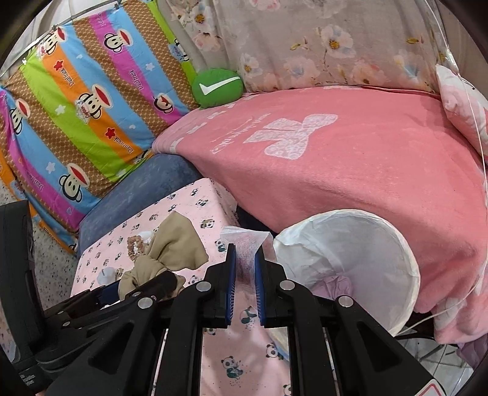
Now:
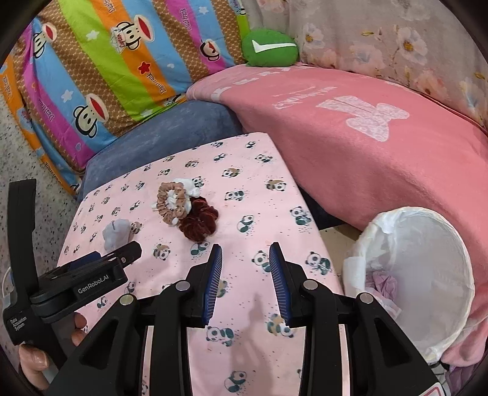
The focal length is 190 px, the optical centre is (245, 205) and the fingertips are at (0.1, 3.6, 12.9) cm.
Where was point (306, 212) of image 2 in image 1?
[224, 241]
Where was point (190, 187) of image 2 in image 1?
[148, 237]
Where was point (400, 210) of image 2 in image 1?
[307, 220]
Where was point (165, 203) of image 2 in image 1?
[133, 251]
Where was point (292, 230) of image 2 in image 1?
[217, 257]
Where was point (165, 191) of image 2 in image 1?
[131, 243]
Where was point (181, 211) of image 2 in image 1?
[142, 256]
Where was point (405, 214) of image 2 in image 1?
[316, 221]
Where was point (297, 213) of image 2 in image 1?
[219, 243]
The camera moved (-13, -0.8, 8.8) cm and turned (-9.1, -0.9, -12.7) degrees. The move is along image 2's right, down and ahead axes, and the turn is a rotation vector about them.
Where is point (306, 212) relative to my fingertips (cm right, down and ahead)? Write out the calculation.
Same point in image 1: (224, 241)
Lens distortion: small
Without the rotation = (224, 241) rotated by (9.1, 0.9, 12.7) degrees = (223, 206)
Disparity in x = 223 - 306 = -83 px
Pixels from centre = 223 - 245 = -22 px
Depth = (focal length · move right - pixels from centre · move ahead) / disparity = (190 · (-13) - (-22) · 8.8) / (-83) = (-2470 - (-193.6)) / (-83) = -2276.4 / (-83) = 27.4 cm
Right of the camera ≈ 9.2 cm
Down from the camera ≈ 1.2 cm
From the fingertips = (right, down, depth) - fingertips = (9.2, 1.2, 27.4) - (0.1, 3.6, 12.9) = (9.1, -2.4, 14.5) cm
If I closed now, would that point be between the fingertips? no
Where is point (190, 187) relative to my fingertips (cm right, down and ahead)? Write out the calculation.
Same point in image 1: (148, 237)
Lens distortion: too large to triangulate
Depth by eye ≈ 33.2 cm
Right of the camera ≈ -9.9 cm
Down from the camera ≈ -3.2 cm
From the fingertips = (right, down, depth) - fingertips = (-9.9, -3.2, 33.2) - (0.1, 3.6, 12.9) = (-10.0, -6.8, 20.3) cm
If I closed now, would that point be between the fingertips? no
